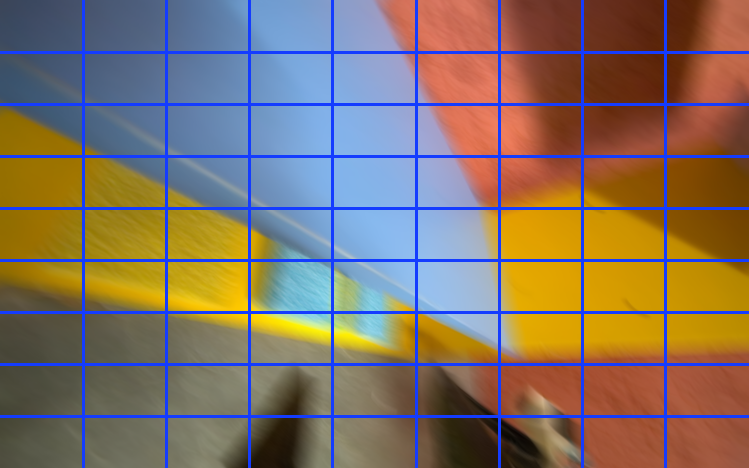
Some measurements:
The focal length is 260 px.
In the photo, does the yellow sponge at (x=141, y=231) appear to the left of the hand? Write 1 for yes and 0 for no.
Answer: 1
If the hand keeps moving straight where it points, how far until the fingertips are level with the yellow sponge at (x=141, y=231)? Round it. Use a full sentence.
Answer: In the gripper's forward direction, the gap from the tips to the yellow sponge at (x=141, y=231) measures 6 centimeters.
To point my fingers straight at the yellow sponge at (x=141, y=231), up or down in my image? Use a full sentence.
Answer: Per the wrist feed, pointing the jaws at the yellow sponge at (x=141, y=231) needs a move up.
